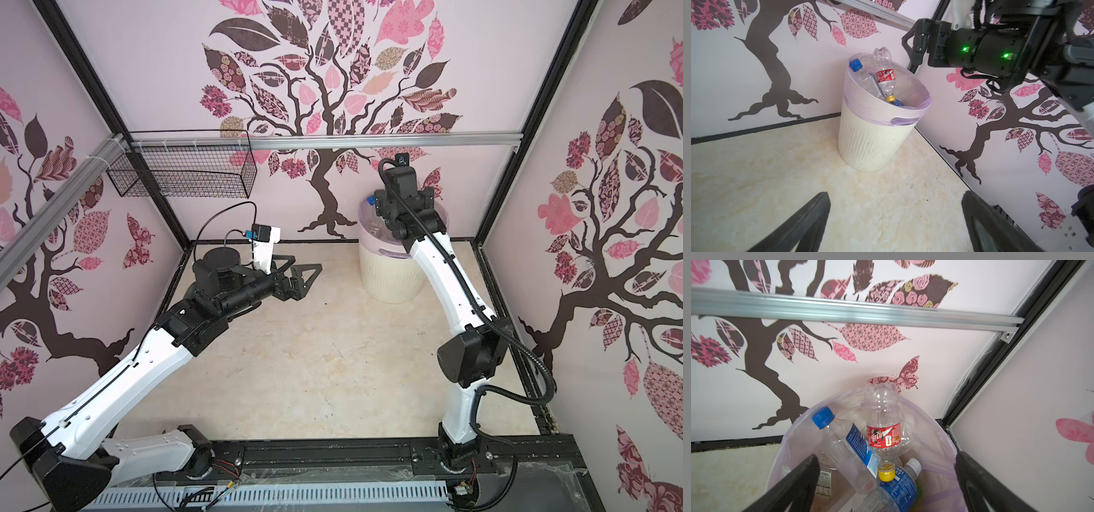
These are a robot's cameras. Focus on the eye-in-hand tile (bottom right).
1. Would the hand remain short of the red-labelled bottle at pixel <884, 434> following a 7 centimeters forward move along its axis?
Yep.
